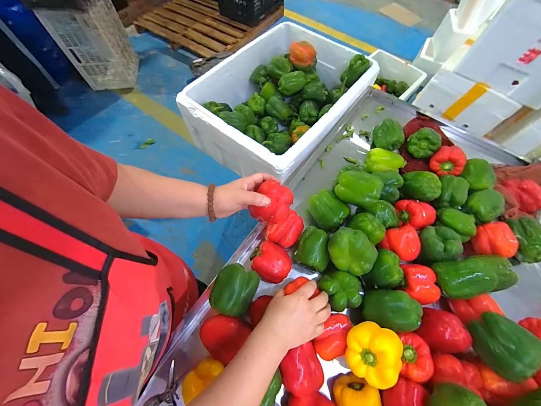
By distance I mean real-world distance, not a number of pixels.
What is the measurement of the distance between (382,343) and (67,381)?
0.407m

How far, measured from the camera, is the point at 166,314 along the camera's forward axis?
0.434 metres

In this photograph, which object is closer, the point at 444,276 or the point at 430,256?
the point at 444,276

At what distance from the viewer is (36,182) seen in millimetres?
183

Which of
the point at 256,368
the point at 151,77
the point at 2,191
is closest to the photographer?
the point at 2,191

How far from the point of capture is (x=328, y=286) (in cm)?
47.2

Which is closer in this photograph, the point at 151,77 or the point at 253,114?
the point at 253,114

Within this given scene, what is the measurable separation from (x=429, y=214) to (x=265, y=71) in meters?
0.762

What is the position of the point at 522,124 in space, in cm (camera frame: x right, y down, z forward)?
(112.0, -34.8, 101.3)

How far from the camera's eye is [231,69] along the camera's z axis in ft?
2.684

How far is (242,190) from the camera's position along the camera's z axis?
40.6 centimetres

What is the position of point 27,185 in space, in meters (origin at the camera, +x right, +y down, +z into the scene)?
(-0.188, -0.014, 0.176)

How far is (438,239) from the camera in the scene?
1.698 feet

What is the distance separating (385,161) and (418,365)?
46.0 centimetres

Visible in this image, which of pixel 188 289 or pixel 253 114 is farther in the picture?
pixel 253 114

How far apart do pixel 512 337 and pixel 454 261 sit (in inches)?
5.60

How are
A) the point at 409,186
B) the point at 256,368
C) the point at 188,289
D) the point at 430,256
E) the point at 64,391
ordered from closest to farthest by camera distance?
1. the point at 64,391
2. the point at 256,368
3. the point at 430,256
4. the point at 409,186
5. the point at 188,289

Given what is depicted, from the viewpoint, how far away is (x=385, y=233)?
0.503 metres

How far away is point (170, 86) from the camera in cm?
186.2

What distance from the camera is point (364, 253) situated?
1.497 feet

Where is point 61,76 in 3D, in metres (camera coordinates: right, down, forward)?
(-1.656, -1.005, 1.807)

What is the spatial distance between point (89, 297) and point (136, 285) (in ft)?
0.160

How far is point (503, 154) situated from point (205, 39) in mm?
2243
